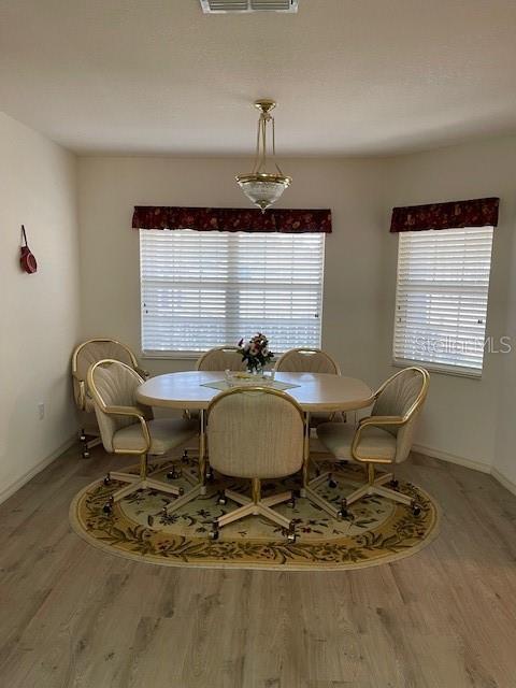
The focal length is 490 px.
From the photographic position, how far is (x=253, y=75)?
8.30 ft

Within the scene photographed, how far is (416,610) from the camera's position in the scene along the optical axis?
225cm

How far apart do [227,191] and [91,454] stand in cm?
262

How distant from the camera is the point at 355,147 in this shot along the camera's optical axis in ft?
13.1

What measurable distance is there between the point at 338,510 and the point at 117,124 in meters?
3.01

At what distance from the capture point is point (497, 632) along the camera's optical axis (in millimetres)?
2115

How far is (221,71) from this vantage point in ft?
8.13

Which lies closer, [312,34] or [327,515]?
[312,34]

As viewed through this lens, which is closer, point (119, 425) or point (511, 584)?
point (511, 584)

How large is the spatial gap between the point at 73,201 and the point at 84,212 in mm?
137

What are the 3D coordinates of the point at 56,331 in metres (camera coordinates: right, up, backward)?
(-1.68, 0.10, -4.08)

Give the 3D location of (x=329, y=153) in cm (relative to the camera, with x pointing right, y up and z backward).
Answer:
(61, 163, -420)

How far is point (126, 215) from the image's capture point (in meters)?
4.52

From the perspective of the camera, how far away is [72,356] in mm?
4355

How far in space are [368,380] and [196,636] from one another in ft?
9.92

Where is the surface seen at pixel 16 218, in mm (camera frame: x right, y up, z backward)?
(-1715, 890, -3482)

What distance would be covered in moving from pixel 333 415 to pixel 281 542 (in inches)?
56.7

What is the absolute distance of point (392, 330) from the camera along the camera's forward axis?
176 inches

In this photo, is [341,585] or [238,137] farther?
[238,137]

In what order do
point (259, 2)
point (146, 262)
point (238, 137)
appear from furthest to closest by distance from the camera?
1. point (146, 262)
2. point (238, 137)
3. point (259, 2)

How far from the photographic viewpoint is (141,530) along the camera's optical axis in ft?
9.53

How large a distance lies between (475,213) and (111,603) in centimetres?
356

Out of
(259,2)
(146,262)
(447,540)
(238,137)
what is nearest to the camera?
(259,2)
